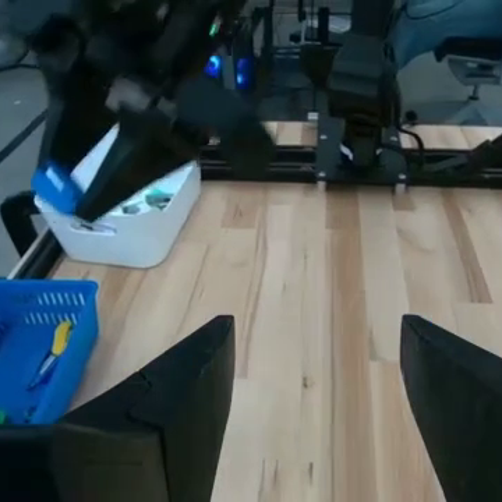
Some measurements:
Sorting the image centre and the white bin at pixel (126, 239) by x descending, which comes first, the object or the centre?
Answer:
the centre
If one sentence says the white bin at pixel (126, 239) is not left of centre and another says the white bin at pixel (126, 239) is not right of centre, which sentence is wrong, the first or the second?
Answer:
the first
